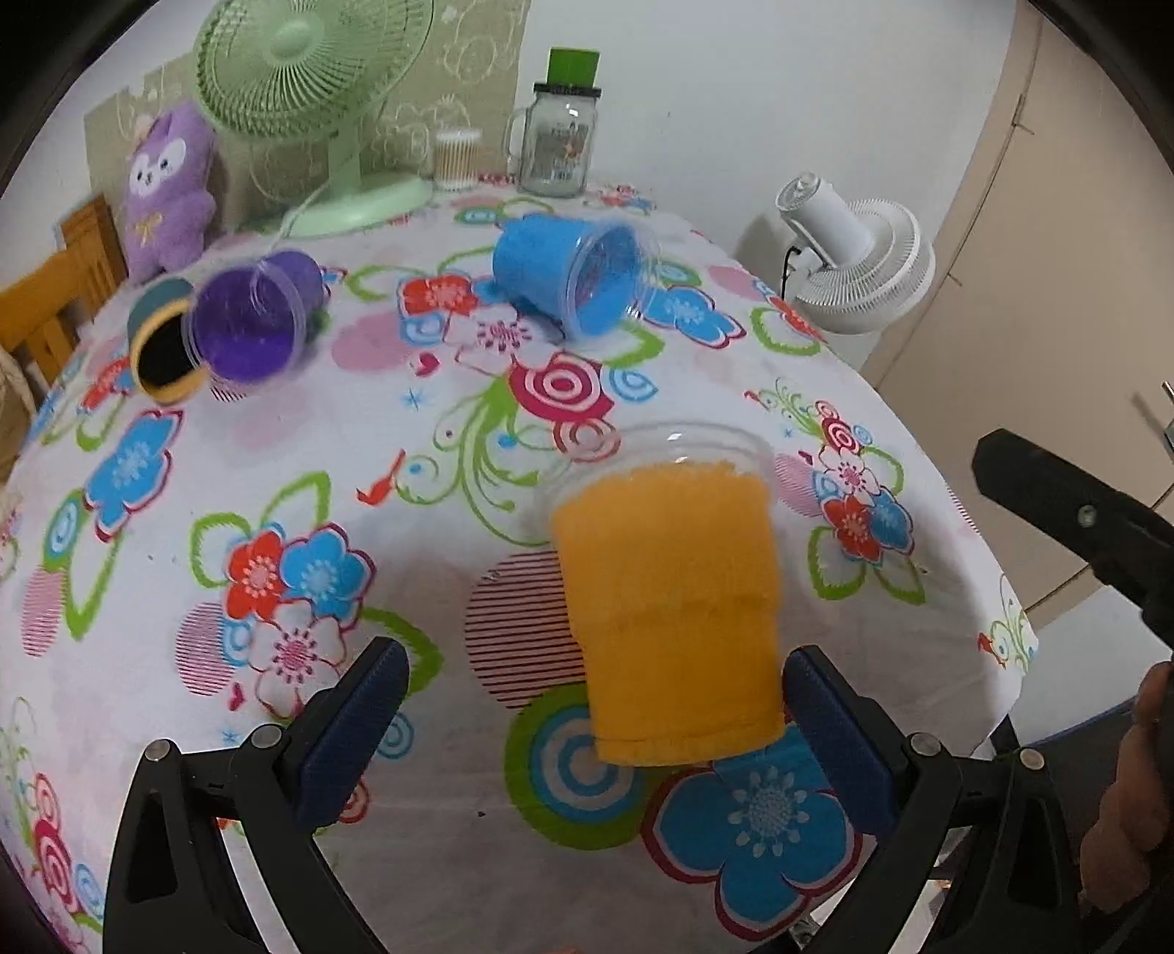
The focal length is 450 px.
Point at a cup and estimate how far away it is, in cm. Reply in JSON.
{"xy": [662, 534], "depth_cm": 10.7}
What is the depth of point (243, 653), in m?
0.12
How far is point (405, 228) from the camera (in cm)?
33.0
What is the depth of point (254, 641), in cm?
12.7
